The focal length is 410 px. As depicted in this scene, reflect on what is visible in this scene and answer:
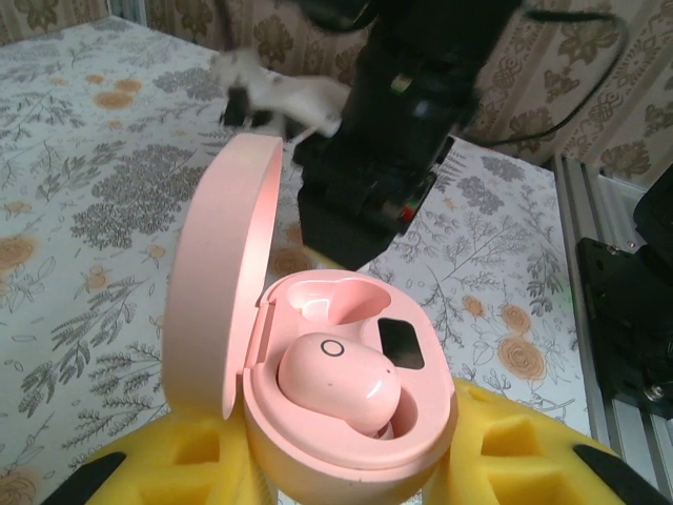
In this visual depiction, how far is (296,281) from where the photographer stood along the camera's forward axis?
99mm

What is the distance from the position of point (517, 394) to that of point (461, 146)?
36.5cm

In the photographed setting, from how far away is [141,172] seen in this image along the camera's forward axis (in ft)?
1.27

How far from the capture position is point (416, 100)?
0.18 m

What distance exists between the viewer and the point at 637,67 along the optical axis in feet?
1.71

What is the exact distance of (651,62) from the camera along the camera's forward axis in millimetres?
514

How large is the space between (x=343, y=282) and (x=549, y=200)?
1.619 feet

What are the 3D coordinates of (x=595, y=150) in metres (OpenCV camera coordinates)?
(0.375, -0.150, 0.596)

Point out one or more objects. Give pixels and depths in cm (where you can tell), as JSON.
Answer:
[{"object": "flowered tabletop", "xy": [95, 221], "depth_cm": 33.2}, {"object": "small dark window", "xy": [402, 344]}, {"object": "charging case", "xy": [352, 448], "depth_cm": 6.0}]

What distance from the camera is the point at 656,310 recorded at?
13.35 inches

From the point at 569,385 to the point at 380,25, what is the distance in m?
0.29

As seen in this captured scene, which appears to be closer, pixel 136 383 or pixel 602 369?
pixel 136 383

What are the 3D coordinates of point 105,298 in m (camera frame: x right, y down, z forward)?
(-0.164, 0.031, 0.284)

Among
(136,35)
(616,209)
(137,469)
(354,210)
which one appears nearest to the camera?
(137,469)

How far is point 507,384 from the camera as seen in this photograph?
0.31 m

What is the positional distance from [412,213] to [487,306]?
0.19m

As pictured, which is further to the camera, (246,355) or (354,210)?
(354,210)

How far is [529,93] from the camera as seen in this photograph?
22.67 inches
